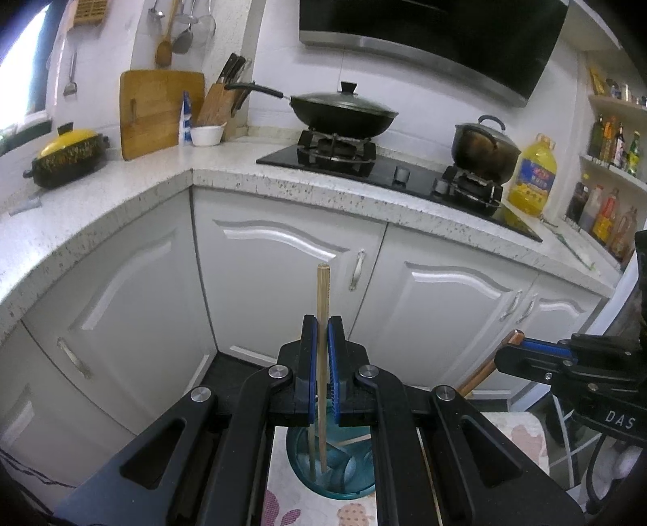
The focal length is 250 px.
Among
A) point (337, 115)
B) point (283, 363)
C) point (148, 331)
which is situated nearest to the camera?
point (283, 363)

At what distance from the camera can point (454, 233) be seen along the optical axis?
43.8 centimetres

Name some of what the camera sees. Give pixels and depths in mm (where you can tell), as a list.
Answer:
- yellow-lidded casserole (68, 155)
- teal utensil cup (347, 481)
- cutting board (158, 109): 541 mm
- wooden chopstick (322, 307): 115 mm
- speckled countertop (121, 198): 308 mm
- stove (402, 177): 519 mm

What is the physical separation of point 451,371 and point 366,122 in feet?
2.694

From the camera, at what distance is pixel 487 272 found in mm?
494

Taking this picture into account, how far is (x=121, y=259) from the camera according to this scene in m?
0.345

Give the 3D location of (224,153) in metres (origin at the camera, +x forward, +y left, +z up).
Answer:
(0.592, 0.260, 0.301)

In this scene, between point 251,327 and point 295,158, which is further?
point 251,327

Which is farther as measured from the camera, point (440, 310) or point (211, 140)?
point (211, 140)

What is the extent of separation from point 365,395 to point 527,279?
2.165 ft

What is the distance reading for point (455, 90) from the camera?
0.690 m

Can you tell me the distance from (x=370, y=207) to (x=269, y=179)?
198 millimetres

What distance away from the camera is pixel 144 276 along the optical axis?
1.386 feet

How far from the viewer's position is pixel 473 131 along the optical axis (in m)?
0.515

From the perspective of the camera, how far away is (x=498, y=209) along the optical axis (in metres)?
0.583

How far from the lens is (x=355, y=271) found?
533 millimetres

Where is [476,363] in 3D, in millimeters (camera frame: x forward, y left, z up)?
(673, -528, -332)

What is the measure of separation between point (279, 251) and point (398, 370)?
550 mm
